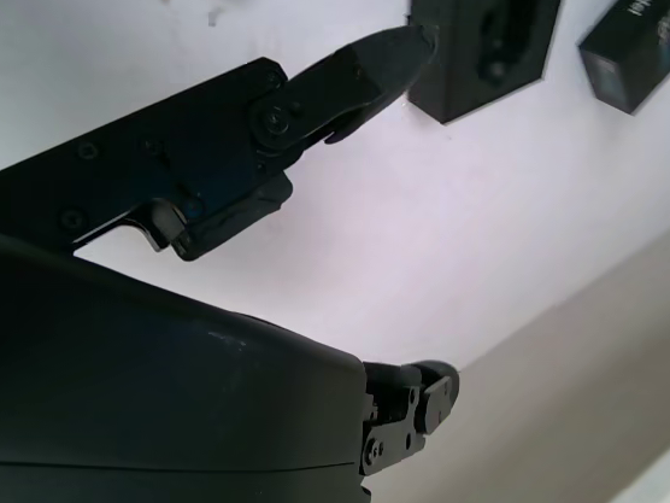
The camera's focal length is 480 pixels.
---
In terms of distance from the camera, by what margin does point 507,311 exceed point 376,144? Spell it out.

thirty-nine centimetres

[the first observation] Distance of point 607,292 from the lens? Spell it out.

ninety-five centimetres

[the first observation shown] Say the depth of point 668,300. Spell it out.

one hundred twelve centimetres

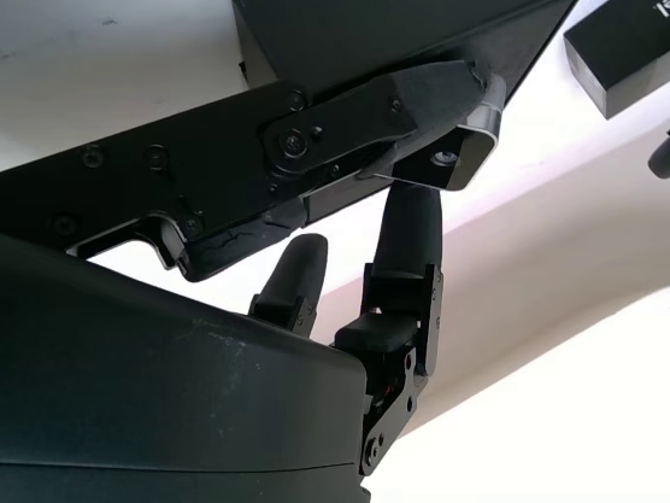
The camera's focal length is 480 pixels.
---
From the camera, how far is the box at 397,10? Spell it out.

eleven centimetres

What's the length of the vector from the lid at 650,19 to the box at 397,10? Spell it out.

eighteen centimetres

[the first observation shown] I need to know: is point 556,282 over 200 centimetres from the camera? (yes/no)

no

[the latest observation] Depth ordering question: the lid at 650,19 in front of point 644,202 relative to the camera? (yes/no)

yes

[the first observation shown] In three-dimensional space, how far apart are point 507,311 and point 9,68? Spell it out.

sixty-eight centimetres

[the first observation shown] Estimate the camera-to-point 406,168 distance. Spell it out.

thirty-seven centimetres

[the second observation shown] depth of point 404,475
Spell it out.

eighty-six centimetres

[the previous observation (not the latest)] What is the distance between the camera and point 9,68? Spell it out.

nineteen centimetres

